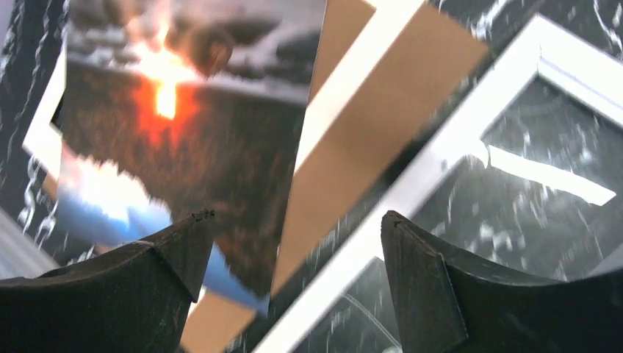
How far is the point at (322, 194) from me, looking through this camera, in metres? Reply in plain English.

The point at (322, 194) appears at a camera distance of 0.276 metres.

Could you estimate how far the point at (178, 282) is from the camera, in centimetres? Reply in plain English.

In camera coordinates, the point at (178, 282) has a depth of 10.8 centimetres.

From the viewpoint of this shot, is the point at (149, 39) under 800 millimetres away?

Yep

